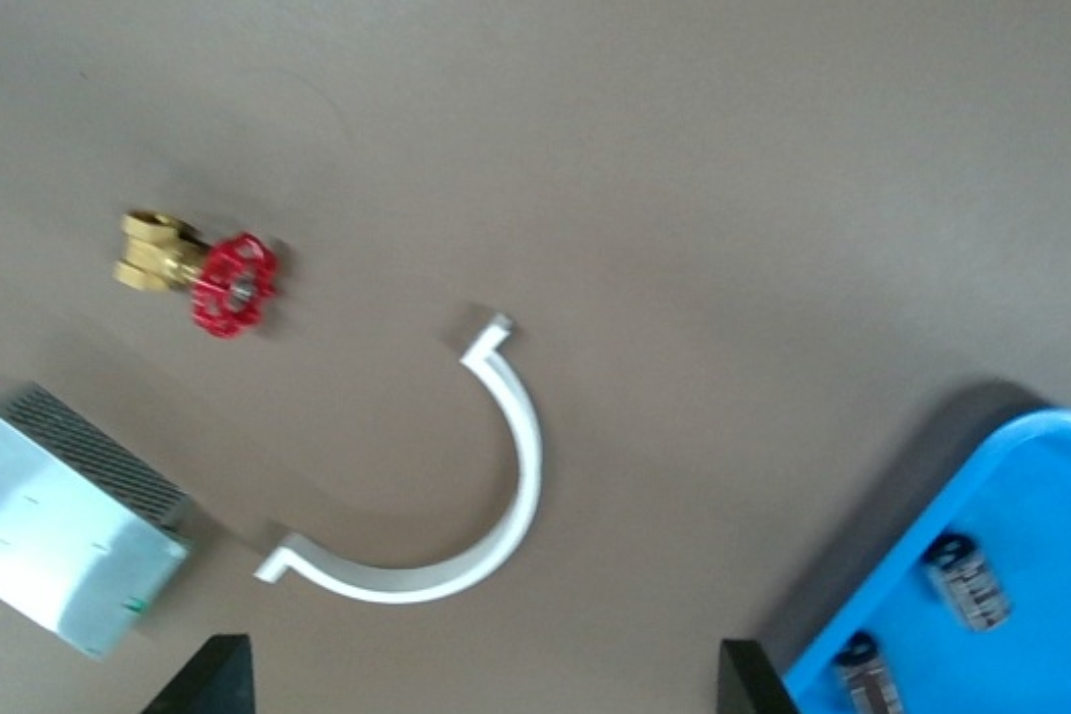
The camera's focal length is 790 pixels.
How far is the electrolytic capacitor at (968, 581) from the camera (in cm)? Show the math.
Physical size ≈ 2.8 cm
Endpoints: (944, 596), (991, 568)
Apparent size = √((991 - 944)² + (596 - 568)²) = 55 px
Distance from the camera = focal length × physical size / apparent size = 790 × 2.8 / 55 = 40.2 cm
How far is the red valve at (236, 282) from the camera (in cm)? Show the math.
Physical size ≈ 5.0 cm
Endpoints: (210, 334), (258, 239)
Apparent size = √((258 - 210)² + (334 - 239)²) = 106 px
Distance from the camera = focal length × physical size / apparent size = 790 × 5.0 / 106 = 37.3 cm
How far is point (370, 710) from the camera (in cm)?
49.0
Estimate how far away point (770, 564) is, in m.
0.446
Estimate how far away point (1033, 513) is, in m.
0.426
